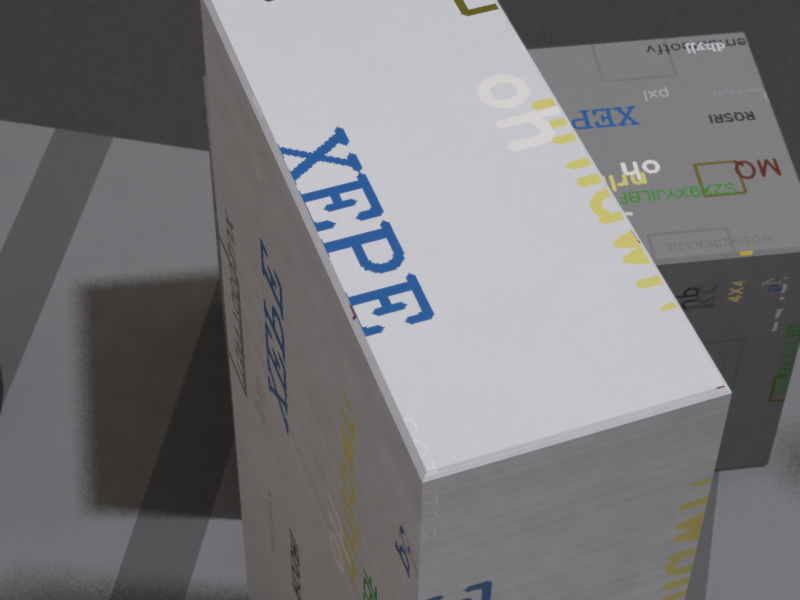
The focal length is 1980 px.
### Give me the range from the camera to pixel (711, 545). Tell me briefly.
The camera is separated from pixel (711, 545) by 42.7 cm.

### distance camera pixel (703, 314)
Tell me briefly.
Pixel (703, 314) sits 39.7 cm from the camera.

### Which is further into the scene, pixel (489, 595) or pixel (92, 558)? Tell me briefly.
Depth comparison of pixel (489, 595) and pixel (92, 558): the farther is pixel (92, 558).

